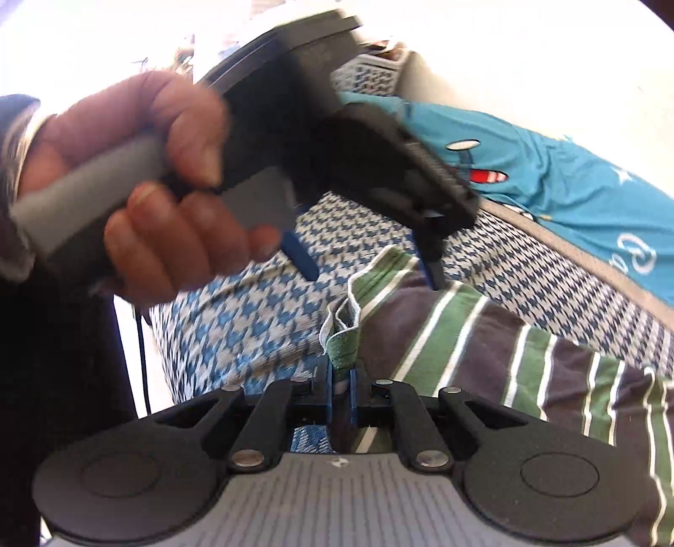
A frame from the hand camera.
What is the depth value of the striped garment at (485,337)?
Estimated at 22.7 cm.

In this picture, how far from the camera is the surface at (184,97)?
It's about 8.4 cm away.

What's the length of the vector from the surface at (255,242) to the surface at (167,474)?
Approximately 10.2 cm.

